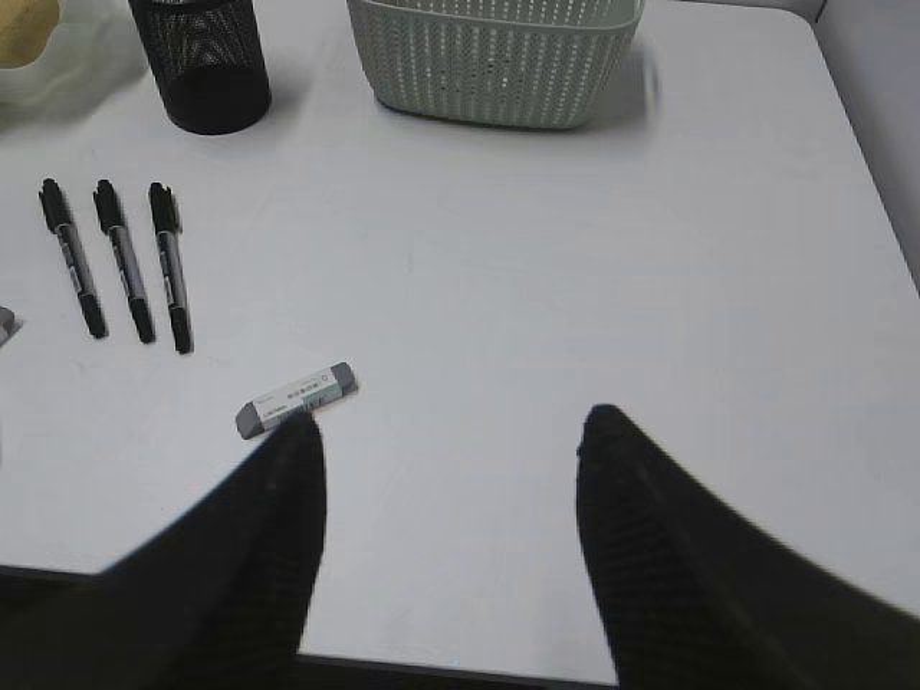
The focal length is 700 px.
From the wrist camera's view, on which side of the gripper, right or left, could another object sit without sharing the black pen at pixel column 59, row 219's side? Answer: right
If you push the black pen at pixel column 59, row 219 sideways from its right side, as seen from the camera, does it move toward the gripper or away from the gripper? Answer: away from the gripper
